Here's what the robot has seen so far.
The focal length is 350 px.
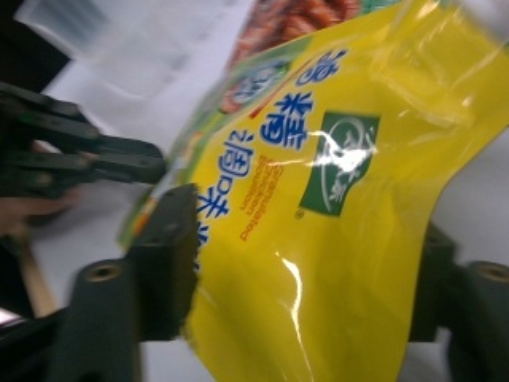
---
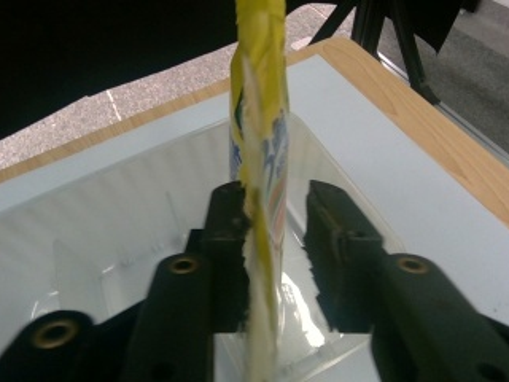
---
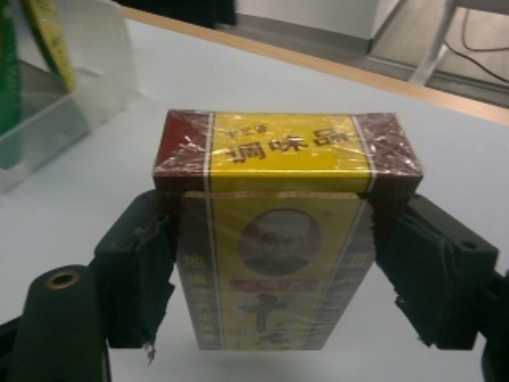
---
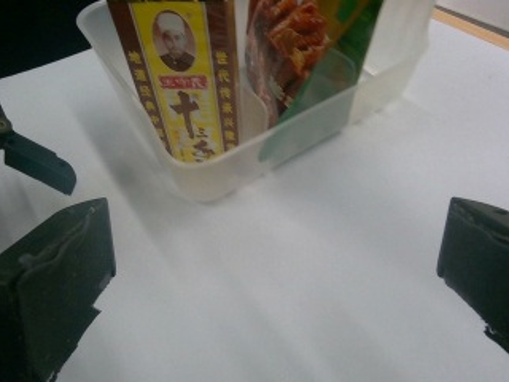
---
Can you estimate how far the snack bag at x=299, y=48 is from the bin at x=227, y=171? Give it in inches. roughly 3.5 inches
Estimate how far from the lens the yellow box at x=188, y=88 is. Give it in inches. roughly 7.8 inches
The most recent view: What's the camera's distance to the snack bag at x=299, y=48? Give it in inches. roughly 8.5 inches
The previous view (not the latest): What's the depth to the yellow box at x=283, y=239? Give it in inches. roughly 3.2 inches
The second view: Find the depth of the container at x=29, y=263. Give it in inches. roughly 8.9 inches
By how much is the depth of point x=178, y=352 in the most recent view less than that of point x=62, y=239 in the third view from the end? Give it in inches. 1.6 inches
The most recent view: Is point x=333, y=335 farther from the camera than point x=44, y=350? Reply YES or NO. YES
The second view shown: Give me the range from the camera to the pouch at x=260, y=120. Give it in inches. roughly 3.3 inches
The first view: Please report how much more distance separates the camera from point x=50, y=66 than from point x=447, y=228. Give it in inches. roughly 38.9 inches
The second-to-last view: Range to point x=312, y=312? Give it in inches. roughly 4.7 inches
